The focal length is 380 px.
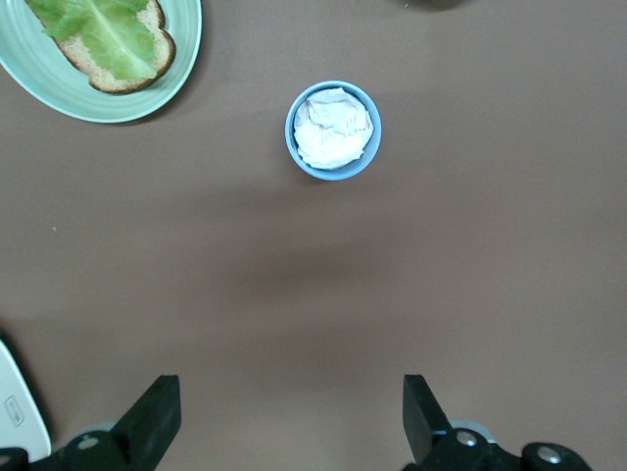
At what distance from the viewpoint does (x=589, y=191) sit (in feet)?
1.463

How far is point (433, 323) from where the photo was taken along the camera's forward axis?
49.1 cm

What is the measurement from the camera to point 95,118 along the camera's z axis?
1.225ft

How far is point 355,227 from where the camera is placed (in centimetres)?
44.5

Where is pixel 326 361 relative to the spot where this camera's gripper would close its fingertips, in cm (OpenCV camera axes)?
(2.4, 9.8, 33.6)

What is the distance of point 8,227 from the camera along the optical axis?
1.390 feet

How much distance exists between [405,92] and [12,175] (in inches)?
16.99

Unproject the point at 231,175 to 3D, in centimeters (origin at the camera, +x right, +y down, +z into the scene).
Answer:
(-9.4, -7.1, 41.9)

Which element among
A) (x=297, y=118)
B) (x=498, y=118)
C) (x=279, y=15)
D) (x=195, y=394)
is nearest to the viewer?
(x=297, y=118)

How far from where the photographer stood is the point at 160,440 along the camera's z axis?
132mm

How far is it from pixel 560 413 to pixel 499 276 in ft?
0.836

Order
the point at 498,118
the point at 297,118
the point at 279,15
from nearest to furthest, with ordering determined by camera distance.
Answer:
the point at 297,118 < the point at 279,15 < the point at 498,118

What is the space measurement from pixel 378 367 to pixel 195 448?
286 mm

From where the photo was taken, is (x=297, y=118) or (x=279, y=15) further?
(x=279, y=15)

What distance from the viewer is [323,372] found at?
1.659ft

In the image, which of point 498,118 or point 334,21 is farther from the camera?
point 498,118

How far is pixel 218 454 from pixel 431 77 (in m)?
0.565

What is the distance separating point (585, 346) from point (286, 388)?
412 millimetres

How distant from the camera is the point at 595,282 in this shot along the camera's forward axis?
1.588 ft

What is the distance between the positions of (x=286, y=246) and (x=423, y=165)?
7.17 inches

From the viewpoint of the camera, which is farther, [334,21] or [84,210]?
[84,210]

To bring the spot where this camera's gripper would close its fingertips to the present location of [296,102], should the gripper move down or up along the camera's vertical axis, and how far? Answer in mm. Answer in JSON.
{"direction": "up", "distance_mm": 171}

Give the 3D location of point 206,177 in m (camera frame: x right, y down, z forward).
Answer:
(-0.122, -0.069, 0.418)

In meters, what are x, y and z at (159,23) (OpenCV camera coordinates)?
(-0.148, -0.203, 0.354)

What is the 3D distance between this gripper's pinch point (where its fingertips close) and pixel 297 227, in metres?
0.288

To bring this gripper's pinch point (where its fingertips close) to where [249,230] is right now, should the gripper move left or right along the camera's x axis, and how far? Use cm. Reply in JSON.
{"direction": "left", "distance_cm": 6.7}

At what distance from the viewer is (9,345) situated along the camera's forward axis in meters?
0.470
